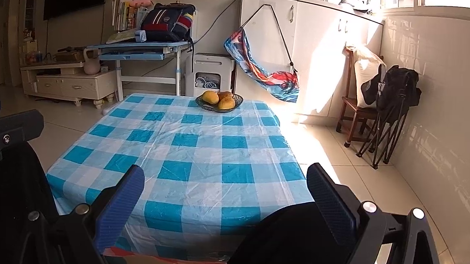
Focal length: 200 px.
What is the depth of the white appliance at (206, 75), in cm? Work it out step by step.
Physical size ≈ 36.1 cm
Edges: (185, 75), (232, 75)
Size in pixels = 232 - 185 = 47 px
Depth = focal length × physical size / size in pixels = 200 × 36.1 / 47 = 153.6 cm
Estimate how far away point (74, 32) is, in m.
1.671
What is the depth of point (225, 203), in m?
0.269
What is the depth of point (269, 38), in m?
1.341
